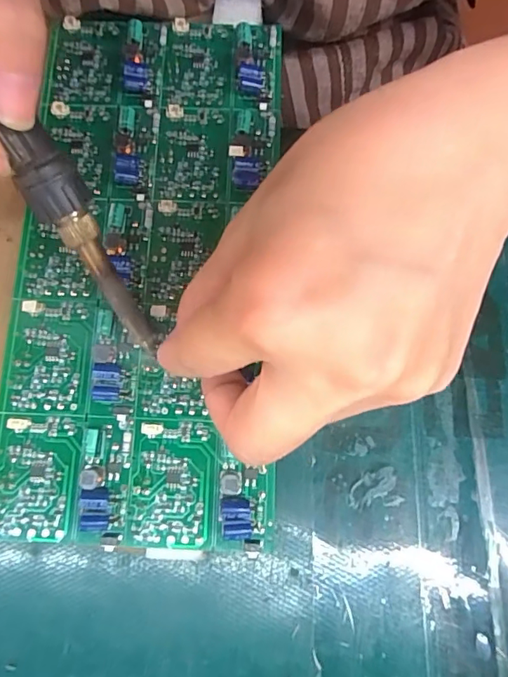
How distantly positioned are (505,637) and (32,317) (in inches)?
8.52

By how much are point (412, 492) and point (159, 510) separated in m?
0.10

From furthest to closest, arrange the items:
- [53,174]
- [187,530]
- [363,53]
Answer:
[363,53]
[187,530]
[53,174]

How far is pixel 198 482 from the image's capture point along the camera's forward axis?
0.18 metres

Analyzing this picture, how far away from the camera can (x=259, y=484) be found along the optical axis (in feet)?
0.60

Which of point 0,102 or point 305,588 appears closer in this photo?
point 0,102

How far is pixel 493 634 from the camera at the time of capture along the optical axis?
0.19m

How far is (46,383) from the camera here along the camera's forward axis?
187 mm

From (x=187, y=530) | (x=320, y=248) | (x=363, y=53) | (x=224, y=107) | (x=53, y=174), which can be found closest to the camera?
(x=320, y=248)

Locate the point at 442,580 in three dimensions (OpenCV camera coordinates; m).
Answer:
(0.071, 0.091, 0.193)

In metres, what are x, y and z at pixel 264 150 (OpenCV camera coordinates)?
(0.004, -0.083, 0.209)

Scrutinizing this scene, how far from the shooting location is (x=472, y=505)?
197mm

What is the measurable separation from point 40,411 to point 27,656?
91 millimetres

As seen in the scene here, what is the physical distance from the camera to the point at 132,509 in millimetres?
179

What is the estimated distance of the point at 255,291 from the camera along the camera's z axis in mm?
109

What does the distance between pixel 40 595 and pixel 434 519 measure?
156 mm

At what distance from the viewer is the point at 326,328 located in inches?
4.23

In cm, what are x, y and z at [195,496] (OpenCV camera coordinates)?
(-2.2, 5.8, 18.1)

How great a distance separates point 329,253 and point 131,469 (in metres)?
0.12

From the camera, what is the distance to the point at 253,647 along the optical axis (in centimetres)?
18.6

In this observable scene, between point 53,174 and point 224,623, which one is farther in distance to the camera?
point 224,623

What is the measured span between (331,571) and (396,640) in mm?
32

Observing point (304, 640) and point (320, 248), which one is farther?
point (304, 640)
